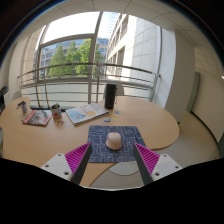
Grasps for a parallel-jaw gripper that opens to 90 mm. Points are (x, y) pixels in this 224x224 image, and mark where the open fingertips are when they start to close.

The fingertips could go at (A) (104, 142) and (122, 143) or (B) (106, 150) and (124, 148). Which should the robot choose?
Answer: A

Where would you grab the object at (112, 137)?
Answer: [[104, 141], [122, 141]]

